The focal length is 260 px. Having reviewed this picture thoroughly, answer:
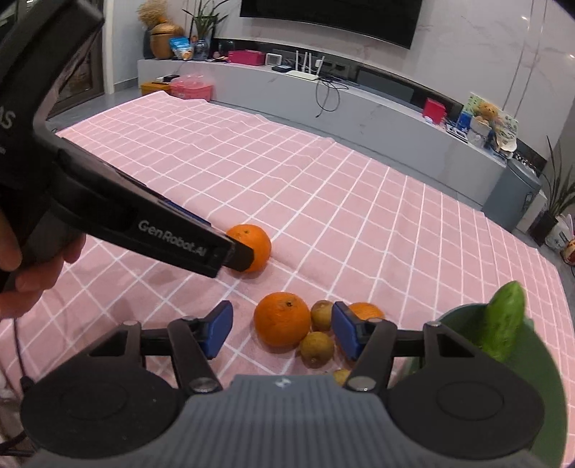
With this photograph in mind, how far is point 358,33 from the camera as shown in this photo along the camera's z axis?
1.210 metres

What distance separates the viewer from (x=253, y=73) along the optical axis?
59.39 inches

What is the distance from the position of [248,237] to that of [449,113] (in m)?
1.749

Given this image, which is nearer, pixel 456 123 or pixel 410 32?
pixel 410 32

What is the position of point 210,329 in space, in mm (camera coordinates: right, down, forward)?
(-28, 34, 96)

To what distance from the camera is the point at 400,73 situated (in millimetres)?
1329

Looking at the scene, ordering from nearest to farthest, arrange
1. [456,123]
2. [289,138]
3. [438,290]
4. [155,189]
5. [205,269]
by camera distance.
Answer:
1. [205,269]
2. [438,290]
3. [155,189]
4. [289,138]
5. [456,123]

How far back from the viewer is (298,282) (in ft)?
0.821

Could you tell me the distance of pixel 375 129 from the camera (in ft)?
4.603

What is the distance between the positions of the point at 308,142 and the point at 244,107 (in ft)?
4.768

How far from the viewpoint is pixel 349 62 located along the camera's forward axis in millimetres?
1427

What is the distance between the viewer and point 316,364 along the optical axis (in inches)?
7.46

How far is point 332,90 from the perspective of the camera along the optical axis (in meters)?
1.375

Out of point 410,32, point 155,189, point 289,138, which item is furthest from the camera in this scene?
point 410,32

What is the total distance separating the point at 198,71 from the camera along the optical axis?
1656 mm

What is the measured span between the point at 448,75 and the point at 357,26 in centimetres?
62.1

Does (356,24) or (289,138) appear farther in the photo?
(356,24)

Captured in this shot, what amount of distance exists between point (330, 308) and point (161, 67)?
95.68 inches

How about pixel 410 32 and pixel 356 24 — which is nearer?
pixel 410 32

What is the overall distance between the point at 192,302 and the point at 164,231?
0.455 ft

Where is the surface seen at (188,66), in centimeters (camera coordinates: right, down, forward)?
(-73.1, -134.7, 166.2)

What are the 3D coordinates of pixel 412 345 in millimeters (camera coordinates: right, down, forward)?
(44, 36, 80)

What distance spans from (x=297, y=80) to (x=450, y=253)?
1.491m
